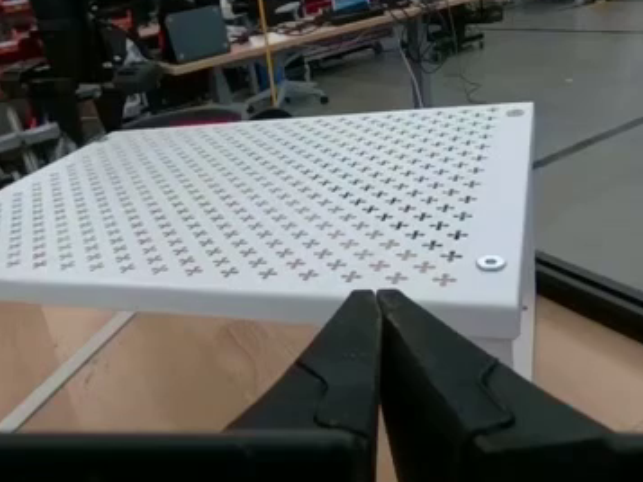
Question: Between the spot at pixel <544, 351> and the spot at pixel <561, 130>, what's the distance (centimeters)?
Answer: 302.3 centimeters.

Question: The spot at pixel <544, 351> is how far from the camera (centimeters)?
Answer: 35.8 centimeters.

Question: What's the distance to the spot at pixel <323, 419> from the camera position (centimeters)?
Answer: 6.1 centimeters.

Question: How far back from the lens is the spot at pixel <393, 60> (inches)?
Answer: 197.6 inches.

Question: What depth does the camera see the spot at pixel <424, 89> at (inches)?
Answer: 124.4 inches.

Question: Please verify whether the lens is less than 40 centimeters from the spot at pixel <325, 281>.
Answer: Yep.

